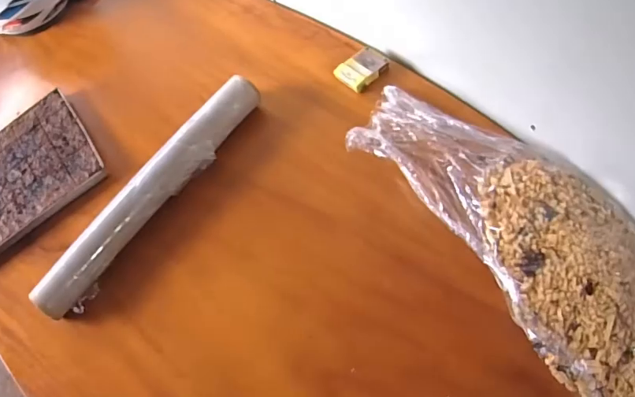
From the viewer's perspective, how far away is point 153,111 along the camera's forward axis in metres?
0.92

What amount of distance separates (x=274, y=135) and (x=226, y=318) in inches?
13.16

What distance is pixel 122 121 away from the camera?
3.030ft

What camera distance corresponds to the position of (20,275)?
0.76 m

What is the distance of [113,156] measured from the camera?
88.1 cm

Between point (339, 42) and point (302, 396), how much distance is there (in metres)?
0.68

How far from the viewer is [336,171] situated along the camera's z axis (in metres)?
0.81

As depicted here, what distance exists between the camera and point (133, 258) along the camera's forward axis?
0.77 meters

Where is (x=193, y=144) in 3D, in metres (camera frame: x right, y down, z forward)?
(-0.204, -0.092, 0.791)

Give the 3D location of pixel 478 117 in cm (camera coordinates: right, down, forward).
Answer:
(28.9, -14.8, 82.1)

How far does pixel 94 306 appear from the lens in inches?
28.26

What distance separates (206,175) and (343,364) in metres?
0.40

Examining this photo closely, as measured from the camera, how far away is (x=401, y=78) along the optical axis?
2.890 feet

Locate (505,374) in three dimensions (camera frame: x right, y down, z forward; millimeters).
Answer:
(285, 238, 638)

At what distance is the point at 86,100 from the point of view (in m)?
0.97
